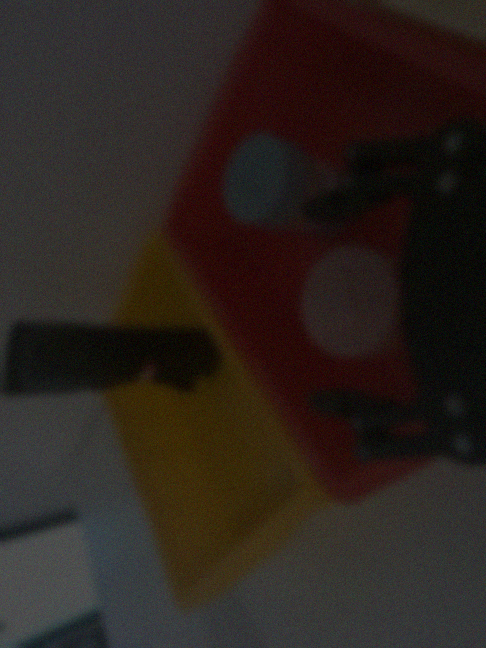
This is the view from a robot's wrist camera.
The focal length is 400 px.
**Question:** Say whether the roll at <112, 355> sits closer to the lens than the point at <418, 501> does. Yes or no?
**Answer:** No

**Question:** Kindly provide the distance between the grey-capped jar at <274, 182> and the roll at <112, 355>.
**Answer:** ~16.8 cm

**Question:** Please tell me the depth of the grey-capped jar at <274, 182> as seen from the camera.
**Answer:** ~20.4 cm

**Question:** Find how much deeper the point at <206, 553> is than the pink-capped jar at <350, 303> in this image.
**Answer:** ~14.7 cm

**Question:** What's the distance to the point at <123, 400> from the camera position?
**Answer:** ~38.9 cm

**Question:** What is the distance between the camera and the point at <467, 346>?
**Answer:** ~10.0 cm

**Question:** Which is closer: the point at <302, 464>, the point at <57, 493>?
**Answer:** The point at <302, 464>

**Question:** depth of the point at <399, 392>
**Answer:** ~23.9 cm

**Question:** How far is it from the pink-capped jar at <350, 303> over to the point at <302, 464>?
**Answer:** ~9.0 cm

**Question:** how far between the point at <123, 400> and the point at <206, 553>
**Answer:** ~15.7 cm

